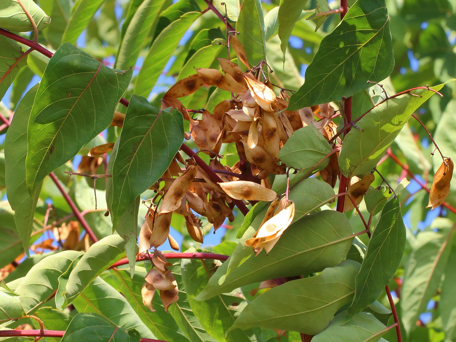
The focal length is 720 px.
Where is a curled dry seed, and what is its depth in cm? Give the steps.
Location: (247, 191)
Edge pixels: (218, 184), (276, 196)
Apparent span = sqrt((276 - 218)^2 + (196 - 184)^2) = 59 px
True span ≈ 3.7 cm
Distance = focal length * true span / apparent span = 720 * 3.7 / 59 = 45.2 cm
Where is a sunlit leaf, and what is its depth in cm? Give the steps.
Location: (289, 252)
Edge pixels: (198, 296), (350, 226)
Apparent span = sqrt((350 - 198)^2 + (296 - 226)^2) = 167 px
True span ≈ 10.8 cm
Distance = focal length * true span / apparent span = 720 * 10.8 / 167 = 46.6 cm
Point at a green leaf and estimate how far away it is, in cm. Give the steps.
Location: (18, 169)
Edge pixels: (22, 98), (27, 254)
Apparent span = sqrt((27 - 22)^2 + (254 - 98)^2) = 156 px
True span ≈ 11.3 cm
Distance = focal length * true span / apparent span = 720 * 11.3 / 156 = 52.2 cm
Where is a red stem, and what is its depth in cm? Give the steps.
Location: (174, 257)
Edge pixels: (109, 267), (228, 255)
Apparent span = sqrt((228 - 109)^2 + (267 - 255)^2) = 120 px
True span ≈ 8.6 cm
Distance = focal length * true span / apparent span = 720 * 8.6 / 120 = 51.6 cm
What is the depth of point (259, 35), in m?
0.537
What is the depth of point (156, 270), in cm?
49.1
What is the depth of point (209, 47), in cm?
62.3
